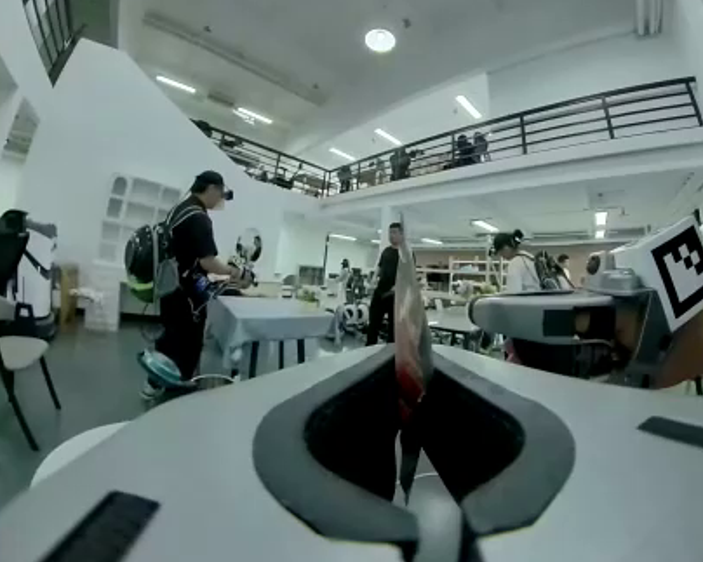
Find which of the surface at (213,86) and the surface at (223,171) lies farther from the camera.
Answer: The surface at (213,86).
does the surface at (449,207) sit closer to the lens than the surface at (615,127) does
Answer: No.
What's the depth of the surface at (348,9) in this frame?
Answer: 11.9 feet.
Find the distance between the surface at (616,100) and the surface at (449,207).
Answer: 12.3 feet.
